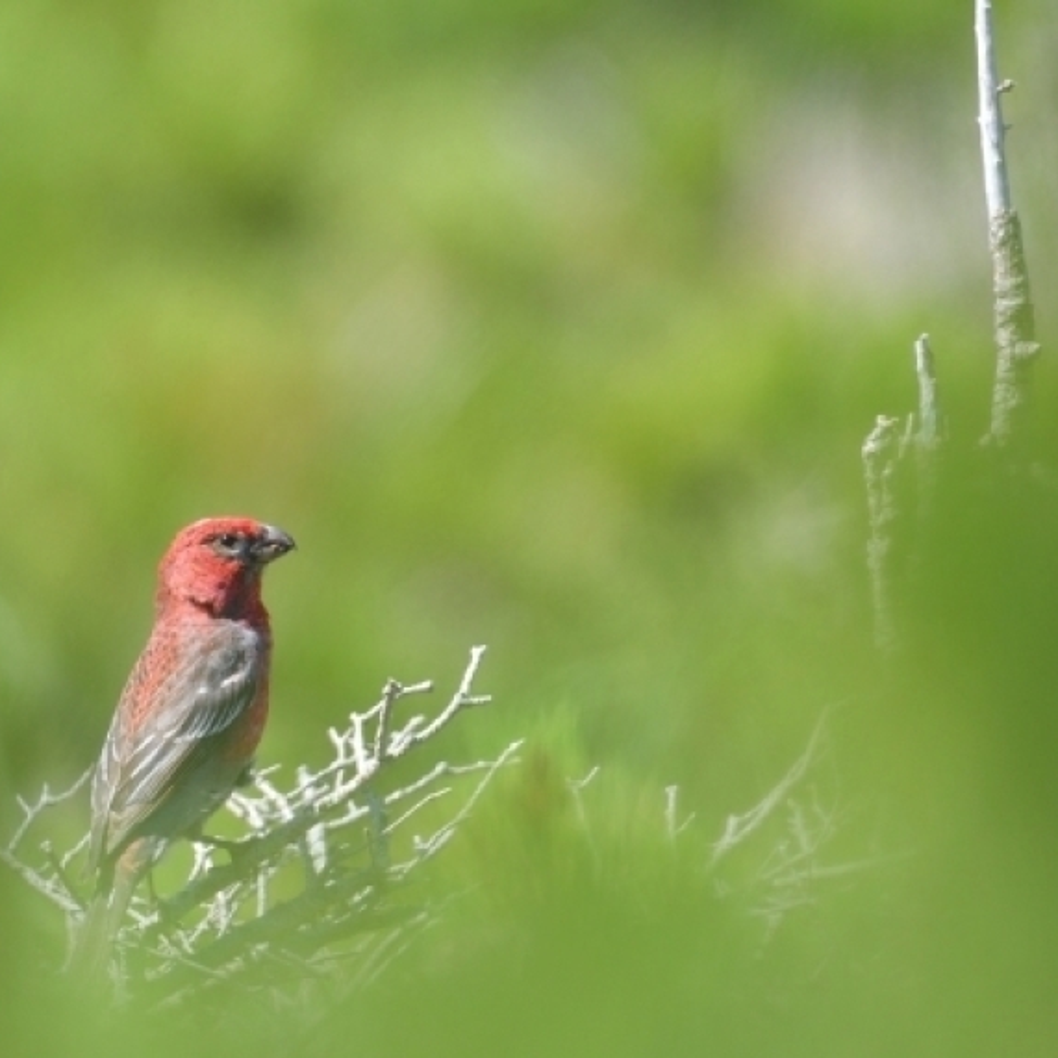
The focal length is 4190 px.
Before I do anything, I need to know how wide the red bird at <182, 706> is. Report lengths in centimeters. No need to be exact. About 7 cm
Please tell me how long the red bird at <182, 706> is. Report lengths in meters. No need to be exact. About 0.21 m
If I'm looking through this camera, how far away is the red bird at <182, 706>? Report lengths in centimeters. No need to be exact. About 189 cm
